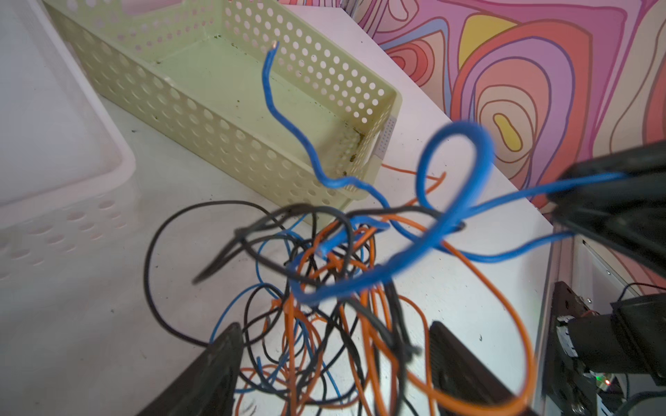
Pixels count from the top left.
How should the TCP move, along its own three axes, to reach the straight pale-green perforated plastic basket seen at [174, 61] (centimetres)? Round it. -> left 20 cm / up 11 cm / forward 28 cm
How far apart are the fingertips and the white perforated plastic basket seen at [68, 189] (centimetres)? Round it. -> 15 cm
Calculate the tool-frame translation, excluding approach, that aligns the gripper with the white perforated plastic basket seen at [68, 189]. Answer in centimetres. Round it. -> left 13 cm / up 4 cm
